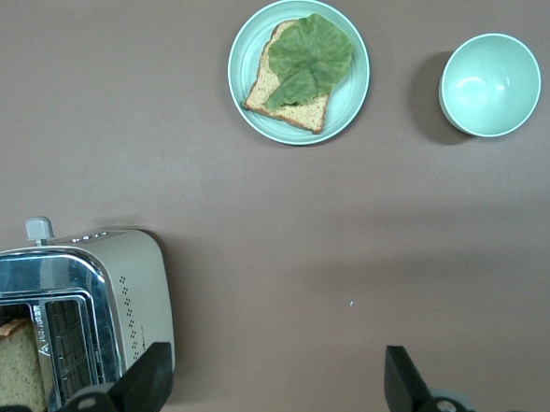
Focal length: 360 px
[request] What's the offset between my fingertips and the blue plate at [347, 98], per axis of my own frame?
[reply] Right 76 mm; up 218 mm; forward 380 mm.
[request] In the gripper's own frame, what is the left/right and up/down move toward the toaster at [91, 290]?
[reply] Left 212 mm; down 22 mm.
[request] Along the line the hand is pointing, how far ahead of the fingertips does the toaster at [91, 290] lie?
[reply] 214 mm.
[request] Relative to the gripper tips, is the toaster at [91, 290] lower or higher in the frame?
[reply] Higher.
